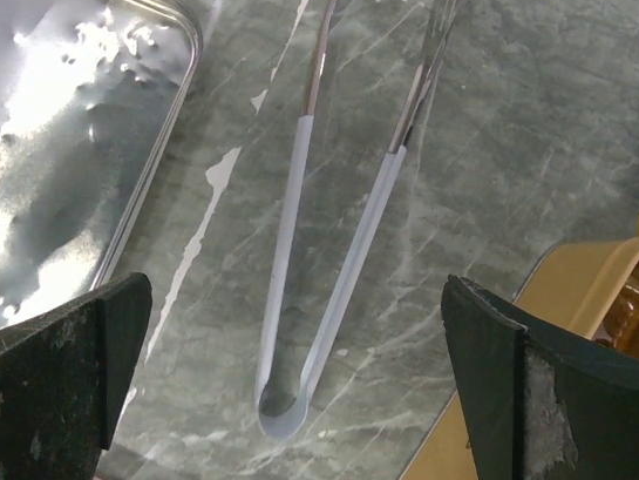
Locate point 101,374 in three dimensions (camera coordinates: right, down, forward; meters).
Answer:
(-0.051, 0.031, 0.119)

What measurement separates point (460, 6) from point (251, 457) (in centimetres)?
23.2

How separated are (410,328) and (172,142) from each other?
5.37 inches

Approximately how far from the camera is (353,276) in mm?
223

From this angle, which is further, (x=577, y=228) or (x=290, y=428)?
(x=577, y=228)

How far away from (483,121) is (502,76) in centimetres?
2.5

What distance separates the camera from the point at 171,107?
0.220 metres

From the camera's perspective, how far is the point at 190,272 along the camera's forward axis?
0.732 ft

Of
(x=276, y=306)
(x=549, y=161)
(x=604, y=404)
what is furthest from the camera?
(x=549, y=161)

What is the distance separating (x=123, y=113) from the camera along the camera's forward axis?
0.217 m

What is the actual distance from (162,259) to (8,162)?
7.5cm

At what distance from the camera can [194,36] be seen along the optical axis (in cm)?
22.1

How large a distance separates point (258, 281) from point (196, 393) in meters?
0.055

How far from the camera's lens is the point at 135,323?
14.2 centimetres

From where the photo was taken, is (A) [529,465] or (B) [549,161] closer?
(A) [529,465]

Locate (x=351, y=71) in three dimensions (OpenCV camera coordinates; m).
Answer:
(0.015, -0.079, 0.236)

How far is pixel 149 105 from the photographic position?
0.219 meters

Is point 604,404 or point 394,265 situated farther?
point 394,265

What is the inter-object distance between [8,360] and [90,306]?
0.102ft

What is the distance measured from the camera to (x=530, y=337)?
9.4 cm

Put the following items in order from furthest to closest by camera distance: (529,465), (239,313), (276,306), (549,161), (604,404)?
(549,161) → (239,313) → (276,306) → (529,465) → (604,404)

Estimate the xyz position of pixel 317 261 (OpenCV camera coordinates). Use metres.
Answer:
(-0.001, 0.009, 0.231)

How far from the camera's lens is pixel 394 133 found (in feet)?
0.780
